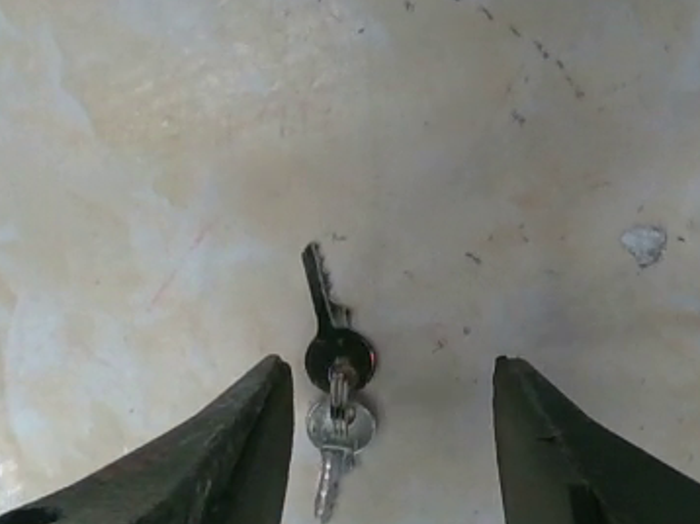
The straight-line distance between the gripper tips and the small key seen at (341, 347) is 0.016 metres.
